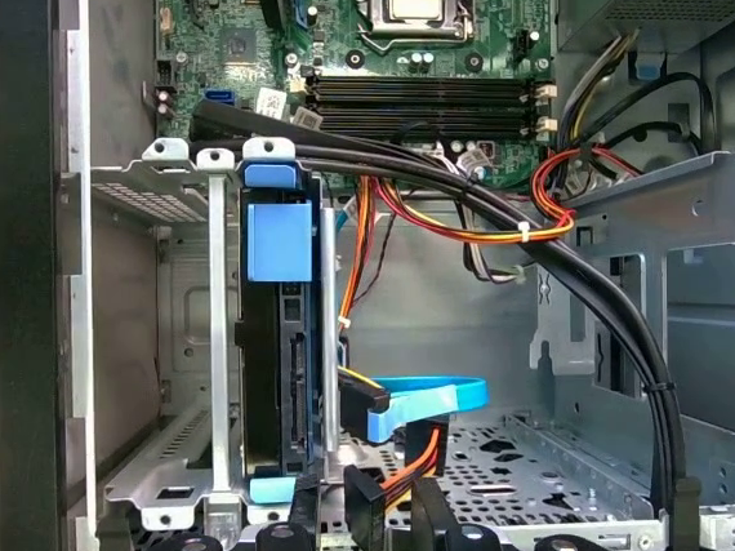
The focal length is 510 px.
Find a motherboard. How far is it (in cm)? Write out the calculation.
Location: (419, 61)
Edge pixels: (156, 83), (530, 83)
Size in the image = 530 - 156 = 374 px
Physical size ≈ 22.7 cm
Depth = focal length × physical size / size in the image = 510 × 22.7 / 374 = 31.0 cm
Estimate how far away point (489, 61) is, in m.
0.319
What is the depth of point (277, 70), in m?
0.311
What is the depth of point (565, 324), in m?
0.279
